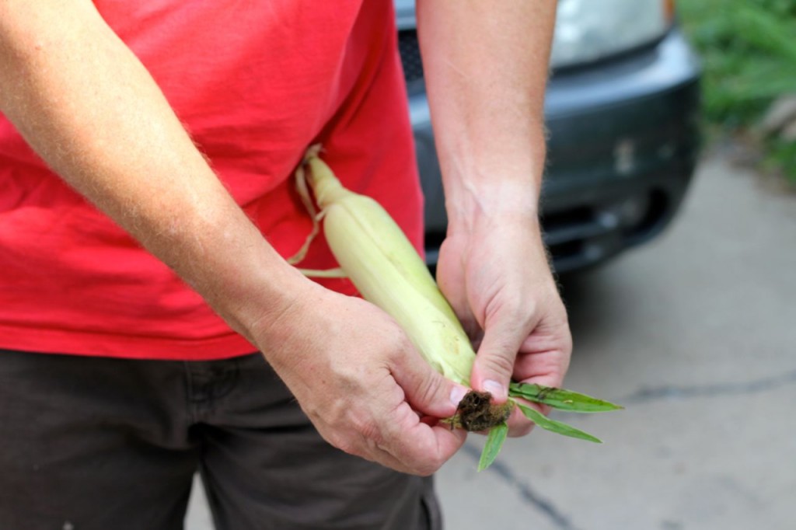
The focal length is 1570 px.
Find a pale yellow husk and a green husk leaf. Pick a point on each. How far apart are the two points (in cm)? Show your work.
Pale yellow husk: pixel (390, 271), depth ≈ 107.2 cm
Green husk leaf: pixel (560, 398), depth ≈ 102.7 cm
Offset across the image ≈ 13.9 cm
Depth offset = 107.2 − 102.7 = 4.5 cm
Distance = √(offset across the image² + depth offset²) = √(13.9² + 4.5²) = 14.6 cm
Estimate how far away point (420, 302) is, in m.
1.06
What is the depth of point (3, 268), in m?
1.04
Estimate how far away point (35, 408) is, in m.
1.06
